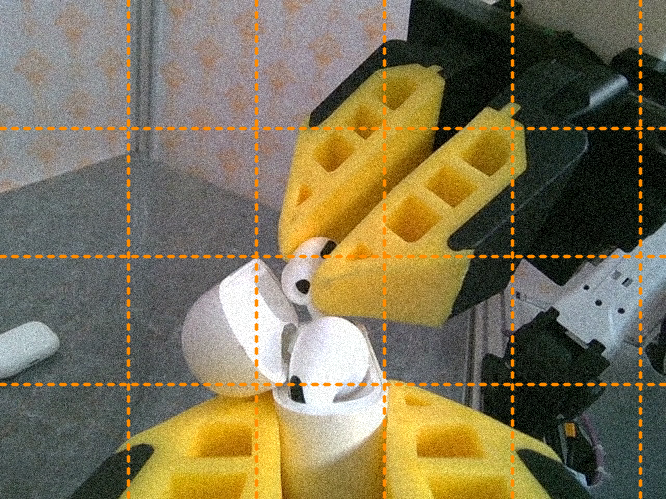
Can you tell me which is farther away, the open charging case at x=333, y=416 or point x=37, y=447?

Point x=37, y=447.

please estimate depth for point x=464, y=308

11 centimeters.

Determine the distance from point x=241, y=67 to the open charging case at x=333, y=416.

77 centimeters.

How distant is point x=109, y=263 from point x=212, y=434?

53 centimeters.

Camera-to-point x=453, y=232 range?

9 centimeters.

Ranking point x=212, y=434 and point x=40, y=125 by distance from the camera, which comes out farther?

Point x=40, y=125.

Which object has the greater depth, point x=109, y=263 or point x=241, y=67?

Point x=241, y=67.

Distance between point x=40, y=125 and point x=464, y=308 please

76 centimeters.

